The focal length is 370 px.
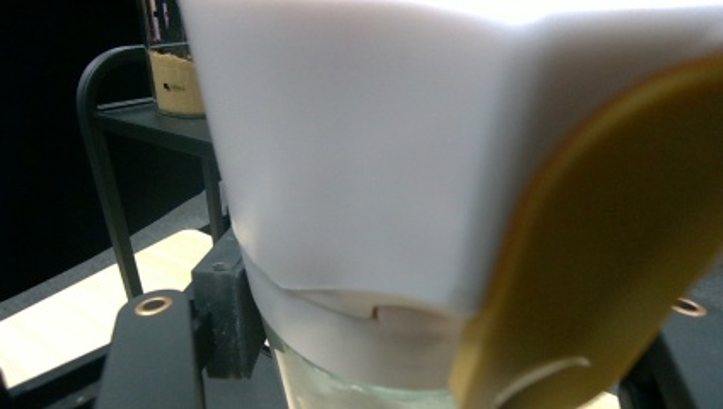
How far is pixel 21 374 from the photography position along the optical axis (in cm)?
35.6

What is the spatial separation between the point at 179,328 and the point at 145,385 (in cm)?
1.2

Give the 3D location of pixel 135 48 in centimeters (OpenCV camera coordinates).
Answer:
(-16.3, -11.3, 26.6)

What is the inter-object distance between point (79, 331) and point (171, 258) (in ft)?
0.501

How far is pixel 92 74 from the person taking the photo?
247 millimetres

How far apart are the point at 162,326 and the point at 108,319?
1.484 ft

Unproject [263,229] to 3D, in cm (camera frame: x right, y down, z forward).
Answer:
(-1.7, 0.4, 6.5)

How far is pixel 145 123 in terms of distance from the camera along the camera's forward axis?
23.8 cm

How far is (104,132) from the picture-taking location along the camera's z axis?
0.261 m

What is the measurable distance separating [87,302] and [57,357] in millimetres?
81

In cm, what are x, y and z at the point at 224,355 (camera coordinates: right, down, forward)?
(-3.0, 3.3, 8.1)

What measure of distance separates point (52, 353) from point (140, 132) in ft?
0.987

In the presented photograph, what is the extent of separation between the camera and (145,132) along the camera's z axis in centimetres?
23.5

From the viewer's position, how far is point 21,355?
37.4 cm

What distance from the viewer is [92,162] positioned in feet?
0.895

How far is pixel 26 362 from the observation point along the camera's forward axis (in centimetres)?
36.8

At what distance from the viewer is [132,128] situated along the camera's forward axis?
0.241m
